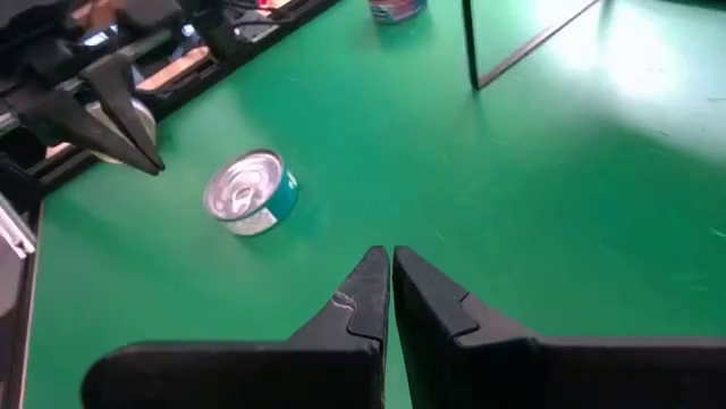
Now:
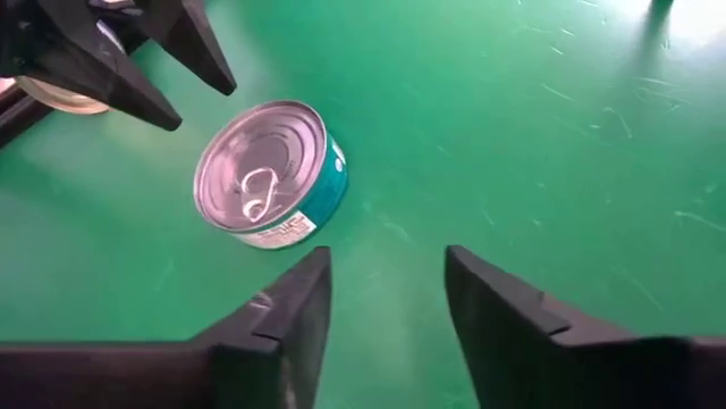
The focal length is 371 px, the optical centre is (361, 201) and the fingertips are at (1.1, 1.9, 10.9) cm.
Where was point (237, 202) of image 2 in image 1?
[230, 205]
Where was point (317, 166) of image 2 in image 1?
[276, 184]
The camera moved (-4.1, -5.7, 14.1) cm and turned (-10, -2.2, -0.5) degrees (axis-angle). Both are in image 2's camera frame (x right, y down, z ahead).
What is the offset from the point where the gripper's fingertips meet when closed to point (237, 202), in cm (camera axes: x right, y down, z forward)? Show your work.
In image 1: (230, 205)
Lens distortion: small
With the camera's turn undone = (230, 205) rotated by (10, 2.2, 0.5) degrees = (244, 139)
Disparity in y = 139 - 202 = -63 px
Pixels from centre = 139 - 201 = -62 px
Depth = (focal length × move down - pixels from centre × move ahead) / disparity = (371 × (-5.7) - (-62) × 14.1) / (-63) = (-2114.7 - (-874.2)) / (-63) = -1240.5 / (-63) = 19.7 cm
Right of the camera = (x - centre x) × depth / focal length = (237 - 361) × 19.7 / 371 = -6.6 cm
Down from the camera = (y - centre y) × depth / focal length = (202 - 201) × 19.7 / 371 = 0.1 cm
Offset = (right, down, depth) - fingertips = (-6.6, 0.1, 19.7) - (1.1, 1.9, 10.9) = (-7.7, -1.8, 8.8) cm
Is that point where the fingertips would close? no
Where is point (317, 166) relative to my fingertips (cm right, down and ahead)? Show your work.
In image 1: (276, 184)
Lens distortion: small
With the camera's turn undone = (276, 184) rotated by (10, 2.2, 0.5) degrees = (290, 118)
Disparity in y = 118 - 166 = -48 px
Pixels from centre = 118 - 201 = -83 px
Depth = (focal length × move down - pixels from centre × move ahead) / disparity = (371 × (-5.7) - (-83) × 14.1) / (-48) = (-2114.7 - (-1170.3)) / (-48) = -944.4 / (-48) = 19.7 cm
Right of the camera = (x - centre x) × depth / focal length = (317 - 361) × 19.7 / 371 = -2.3 cm
Down from the camera = (y - centre y) × depth / focal length = (166 - 201) × 19.7 / 371 = -1.9 cm
Offset = (right, down, depth) - fingertips = (-2.3, -1.9, 19.7) - (1.1, 1.9, 10.9) = (-3.4, -3.8, 8.8) cm
Is that point where the fingertips would close? no
